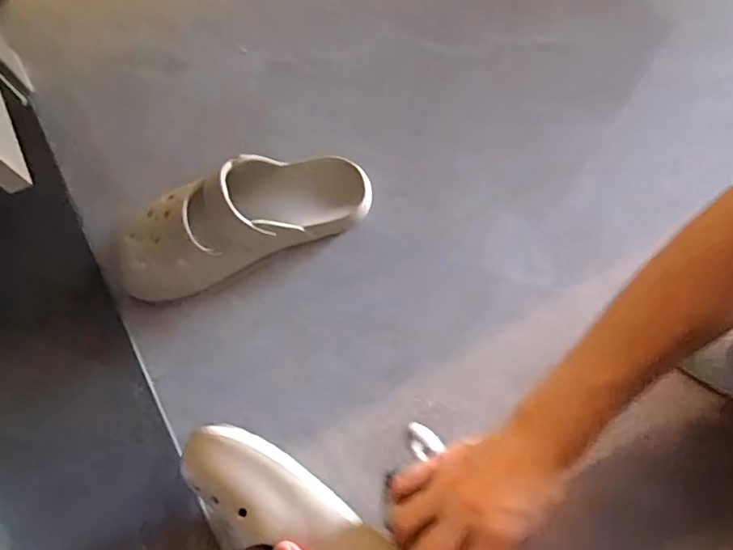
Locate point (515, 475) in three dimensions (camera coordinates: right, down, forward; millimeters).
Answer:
(99, 133, 368)

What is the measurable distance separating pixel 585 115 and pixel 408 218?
0.24m

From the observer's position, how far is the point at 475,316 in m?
0.55

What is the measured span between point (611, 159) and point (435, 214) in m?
0.21

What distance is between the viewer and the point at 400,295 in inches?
22.03

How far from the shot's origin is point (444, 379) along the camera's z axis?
1.725ft

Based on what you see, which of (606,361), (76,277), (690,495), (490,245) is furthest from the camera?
(76,277)

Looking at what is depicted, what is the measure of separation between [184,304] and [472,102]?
0.39 m

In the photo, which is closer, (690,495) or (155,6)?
(690,495)

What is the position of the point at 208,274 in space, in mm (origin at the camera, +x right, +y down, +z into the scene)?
(-151, 0, 530)

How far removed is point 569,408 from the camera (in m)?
0.38

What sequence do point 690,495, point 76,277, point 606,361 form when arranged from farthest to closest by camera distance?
point 76,277
point 690,495
point 606,361

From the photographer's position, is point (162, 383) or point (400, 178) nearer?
point (162, 383)

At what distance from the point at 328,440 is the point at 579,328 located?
0.26 m

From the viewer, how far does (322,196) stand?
555 mm

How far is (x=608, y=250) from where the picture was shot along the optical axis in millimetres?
579

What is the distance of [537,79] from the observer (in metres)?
0.69

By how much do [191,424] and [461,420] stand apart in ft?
0.81

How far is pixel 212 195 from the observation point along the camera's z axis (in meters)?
0.51

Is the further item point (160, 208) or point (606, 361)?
point (160, 208)

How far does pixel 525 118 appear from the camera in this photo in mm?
633

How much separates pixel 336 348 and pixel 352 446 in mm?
93

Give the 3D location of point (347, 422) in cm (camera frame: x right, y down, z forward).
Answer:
(-1.8, 13.6, 51.2)
